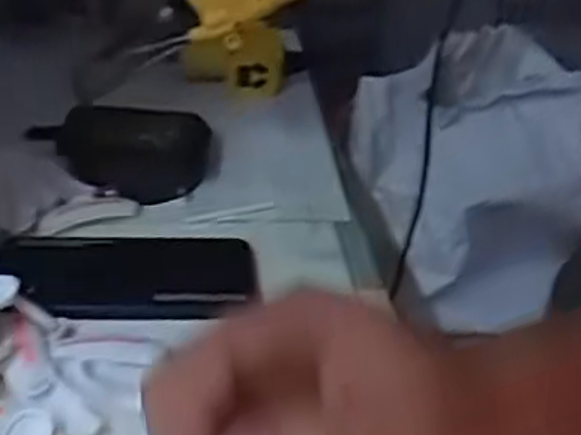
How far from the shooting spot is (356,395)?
0.845ft

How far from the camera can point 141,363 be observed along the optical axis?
45.3 cm

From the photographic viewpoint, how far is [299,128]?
73.8 centimetres

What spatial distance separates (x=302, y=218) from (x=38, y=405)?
9.69 inches

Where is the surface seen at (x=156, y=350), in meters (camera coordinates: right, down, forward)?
(-0.074, 0.073, 0.461)

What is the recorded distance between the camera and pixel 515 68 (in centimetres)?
92.4

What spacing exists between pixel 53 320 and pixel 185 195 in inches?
6.90

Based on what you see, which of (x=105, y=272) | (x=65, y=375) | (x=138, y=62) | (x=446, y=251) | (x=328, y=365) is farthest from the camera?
(x=446, y=251)

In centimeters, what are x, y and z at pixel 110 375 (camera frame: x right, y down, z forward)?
(-9.5, 8.3, 43.9)

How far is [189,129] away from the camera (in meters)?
0.64

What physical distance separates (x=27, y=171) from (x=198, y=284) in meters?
0.18

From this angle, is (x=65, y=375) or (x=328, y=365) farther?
(x=65, y=375)

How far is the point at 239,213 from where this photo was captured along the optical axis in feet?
1.94

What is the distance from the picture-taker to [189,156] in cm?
63.3

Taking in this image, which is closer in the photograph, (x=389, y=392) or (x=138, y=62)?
(x=389, y=392)

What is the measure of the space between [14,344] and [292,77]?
40.8 cm

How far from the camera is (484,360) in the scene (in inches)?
12.80

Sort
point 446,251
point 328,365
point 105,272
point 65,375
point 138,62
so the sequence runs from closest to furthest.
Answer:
point 328,365
point 65,375
point 105,272
point 138,62
point 446,251

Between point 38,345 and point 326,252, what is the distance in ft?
0.67

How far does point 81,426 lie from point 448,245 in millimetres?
456

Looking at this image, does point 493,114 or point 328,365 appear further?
point 493,114

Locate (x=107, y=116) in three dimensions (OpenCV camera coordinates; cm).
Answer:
(-14.1, -7.7, 65.4)

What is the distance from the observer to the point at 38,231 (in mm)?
544
